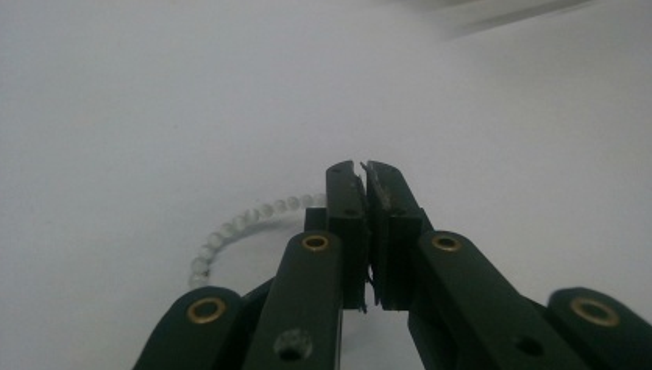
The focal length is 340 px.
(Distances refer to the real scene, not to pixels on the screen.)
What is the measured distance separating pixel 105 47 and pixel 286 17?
0.12 m

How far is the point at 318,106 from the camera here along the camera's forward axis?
0.19 meters

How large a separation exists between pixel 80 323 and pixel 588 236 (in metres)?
0.21

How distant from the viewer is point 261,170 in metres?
0.16

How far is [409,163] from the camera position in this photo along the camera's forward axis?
0.17m

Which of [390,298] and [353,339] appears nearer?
[390,298]

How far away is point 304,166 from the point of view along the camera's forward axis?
6.50 inches

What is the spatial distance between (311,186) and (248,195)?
2.9 cm

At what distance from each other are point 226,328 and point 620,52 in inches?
12.86

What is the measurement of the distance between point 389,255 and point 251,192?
8.9 cm

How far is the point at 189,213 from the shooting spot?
14.6 centimetres

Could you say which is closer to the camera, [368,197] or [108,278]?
[368,197]

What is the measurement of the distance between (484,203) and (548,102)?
3.93 inches

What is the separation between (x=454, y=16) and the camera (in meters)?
0.27

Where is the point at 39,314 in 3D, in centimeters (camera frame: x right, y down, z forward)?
(-10.1, 4.6, 11.8)

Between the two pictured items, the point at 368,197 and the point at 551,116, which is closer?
the point at 368,197

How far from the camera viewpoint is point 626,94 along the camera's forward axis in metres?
0.22

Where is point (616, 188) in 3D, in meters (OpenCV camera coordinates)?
(0.147, 0.002, 0.169)

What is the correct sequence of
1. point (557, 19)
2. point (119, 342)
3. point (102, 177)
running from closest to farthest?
point (119, 342), point (102, 177), point (557, 19)

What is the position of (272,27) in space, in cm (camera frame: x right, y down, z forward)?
(-3.8, -11.1, 23.8)

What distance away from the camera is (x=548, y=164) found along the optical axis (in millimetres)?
177

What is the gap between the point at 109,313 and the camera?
12.0 cm

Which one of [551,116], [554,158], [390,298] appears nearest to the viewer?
[390,298]
